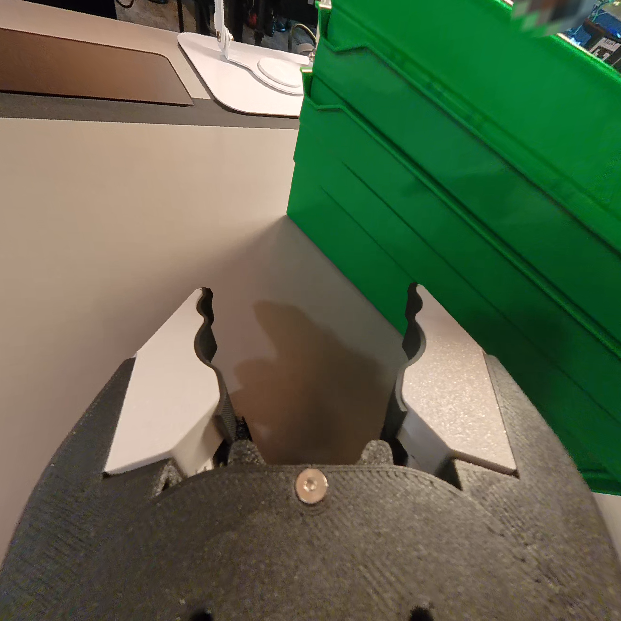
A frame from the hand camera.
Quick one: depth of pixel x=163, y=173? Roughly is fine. Roughly 8 inches
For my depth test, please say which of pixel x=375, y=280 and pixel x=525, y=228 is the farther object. Pixel x=375, y=280
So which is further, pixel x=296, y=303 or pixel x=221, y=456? Pixel x=296, y=303
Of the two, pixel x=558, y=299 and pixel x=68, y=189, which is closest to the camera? Pixel x=558, y=299
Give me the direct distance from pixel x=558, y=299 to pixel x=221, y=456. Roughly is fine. Roughly 7 inches
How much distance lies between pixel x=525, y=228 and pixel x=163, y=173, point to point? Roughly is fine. Roughly 10 inches
